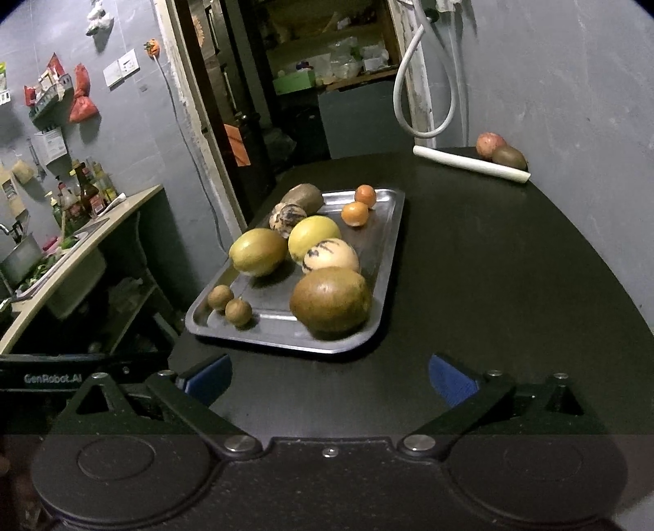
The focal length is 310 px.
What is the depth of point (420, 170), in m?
0.519
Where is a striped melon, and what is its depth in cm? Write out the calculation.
Pixel: (330, 255)
Opposite edges: (304, 255), (357, 254)
Size in pixels = √((357 - 304)² + (255 - 254)²) = 53 px
Actual size ≈ 4.9 cm
Distance = focal length × actual size / size in pixels = 310 × 4.9 / 53 = 28.7 cm
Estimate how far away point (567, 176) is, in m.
0.303
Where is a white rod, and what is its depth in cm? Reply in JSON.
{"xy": [470, 163], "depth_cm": 47.2}
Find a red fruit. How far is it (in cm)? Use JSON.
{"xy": [490, 145], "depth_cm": 48.3}
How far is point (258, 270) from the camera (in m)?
0.330
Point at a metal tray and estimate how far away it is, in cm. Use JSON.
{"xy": [388, 253], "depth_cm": 31.4}
